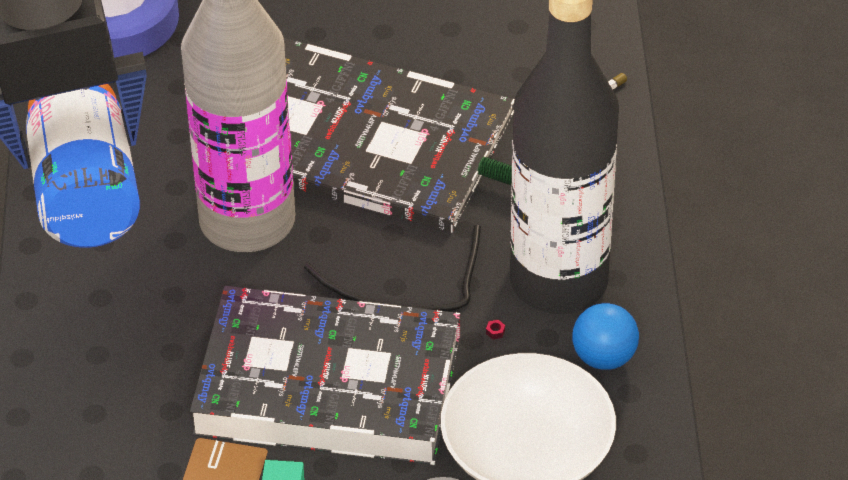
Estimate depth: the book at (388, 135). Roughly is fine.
2.2 metres
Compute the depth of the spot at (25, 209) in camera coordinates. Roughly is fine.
2.2 metres
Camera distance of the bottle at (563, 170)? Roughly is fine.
2.0 metres
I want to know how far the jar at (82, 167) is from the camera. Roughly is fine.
1.9 metres
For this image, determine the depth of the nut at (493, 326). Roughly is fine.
2.1 metres
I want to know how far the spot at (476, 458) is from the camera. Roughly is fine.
2.0 metres
